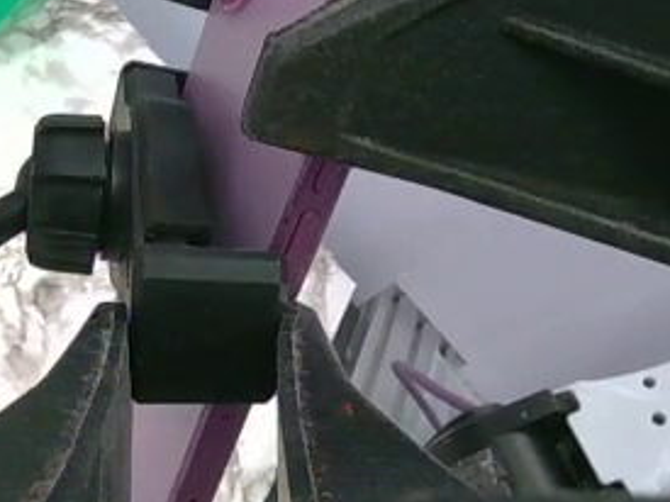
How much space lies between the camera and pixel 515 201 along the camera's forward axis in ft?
0.445

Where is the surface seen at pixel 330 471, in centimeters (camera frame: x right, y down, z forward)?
(-0.1, 1.9, 8.5)

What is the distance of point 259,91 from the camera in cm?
12.2

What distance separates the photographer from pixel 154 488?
0.180 meters

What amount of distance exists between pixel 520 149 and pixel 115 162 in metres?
0.077

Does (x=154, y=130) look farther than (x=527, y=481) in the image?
No

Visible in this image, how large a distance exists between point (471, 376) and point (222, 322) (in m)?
0.700

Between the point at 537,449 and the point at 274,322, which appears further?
the point at 537,449

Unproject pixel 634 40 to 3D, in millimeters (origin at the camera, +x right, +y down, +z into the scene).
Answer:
(41, -29, 134)

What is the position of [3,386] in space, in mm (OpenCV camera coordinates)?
(-143, 58, 403)

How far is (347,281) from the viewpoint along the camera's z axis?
29.43 inches

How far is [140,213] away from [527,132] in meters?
0.063

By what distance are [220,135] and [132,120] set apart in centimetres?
1.8

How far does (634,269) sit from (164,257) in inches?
26.62

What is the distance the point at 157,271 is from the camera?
13.6 centimetres

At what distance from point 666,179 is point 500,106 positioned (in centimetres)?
3.1

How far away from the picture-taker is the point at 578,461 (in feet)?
1.449

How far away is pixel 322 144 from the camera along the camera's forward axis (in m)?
0.127

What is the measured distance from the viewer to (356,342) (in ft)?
2.299

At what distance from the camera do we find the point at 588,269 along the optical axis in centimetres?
77.0

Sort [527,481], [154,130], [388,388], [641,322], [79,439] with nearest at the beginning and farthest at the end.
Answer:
[79,439] → [154,130] → [527,481] → [388,388] → [641,322]

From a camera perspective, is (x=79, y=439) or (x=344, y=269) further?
(x=344, y=269)

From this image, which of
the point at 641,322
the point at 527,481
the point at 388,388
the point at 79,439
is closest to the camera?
the point at 79,439
